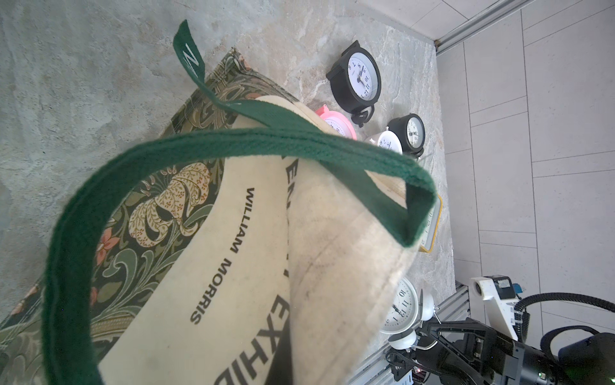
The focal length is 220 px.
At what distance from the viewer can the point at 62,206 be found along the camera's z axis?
0.223 m

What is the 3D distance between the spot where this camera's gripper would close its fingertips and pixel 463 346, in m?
0.416

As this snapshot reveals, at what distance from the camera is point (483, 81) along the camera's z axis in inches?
23.18

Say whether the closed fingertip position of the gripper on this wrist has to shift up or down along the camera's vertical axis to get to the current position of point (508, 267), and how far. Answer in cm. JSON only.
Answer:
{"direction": "down", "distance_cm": 12.4}

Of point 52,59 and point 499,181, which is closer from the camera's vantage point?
point 52,59

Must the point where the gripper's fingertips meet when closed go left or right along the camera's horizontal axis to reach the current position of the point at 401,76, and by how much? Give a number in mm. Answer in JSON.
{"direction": "right", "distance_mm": 259}

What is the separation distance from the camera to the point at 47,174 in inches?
8.56

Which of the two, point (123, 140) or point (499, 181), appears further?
point (499, 181)

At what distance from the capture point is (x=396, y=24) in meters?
0.546

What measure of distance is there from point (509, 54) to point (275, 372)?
0.822m

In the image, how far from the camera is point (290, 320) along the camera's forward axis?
0.070 m

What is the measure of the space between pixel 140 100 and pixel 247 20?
199 millimetres

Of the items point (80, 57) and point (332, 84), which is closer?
point (80, 57)

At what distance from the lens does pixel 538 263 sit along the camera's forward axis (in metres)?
0.543

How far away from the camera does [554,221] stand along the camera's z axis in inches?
20.19

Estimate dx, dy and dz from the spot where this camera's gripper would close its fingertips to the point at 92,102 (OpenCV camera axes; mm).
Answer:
(-230, -151, 141)

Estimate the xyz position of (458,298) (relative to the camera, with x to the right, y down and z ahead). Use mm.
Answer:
(492, 287, 665)

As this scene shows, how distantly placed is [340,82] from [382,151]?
0.390m

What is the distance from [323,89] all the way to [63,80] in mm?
357

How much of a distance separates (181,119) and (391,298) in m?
0.296

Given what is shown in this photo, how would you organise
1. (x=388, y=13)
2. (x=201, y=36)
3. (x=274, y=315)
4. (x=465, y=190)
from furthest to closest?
(x=465, y=190), (x=388, y=13), (x=201, y=36), (x=274, y=315)

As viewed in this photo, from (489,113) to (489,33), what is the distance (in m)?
0.192

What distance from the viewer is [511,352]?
31.0 centimetres

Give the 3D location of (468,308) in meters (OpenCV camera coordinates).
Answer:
(0.545, 0.330, 0.696)

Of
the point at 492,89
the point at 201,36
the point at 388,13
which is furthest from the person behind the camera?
the point at 492,89

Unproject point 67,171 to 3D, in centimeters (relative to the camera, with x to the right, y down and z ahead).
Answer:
(-24.5, -2.8, 22.5)

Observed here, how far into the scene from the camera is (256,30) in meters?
0.340
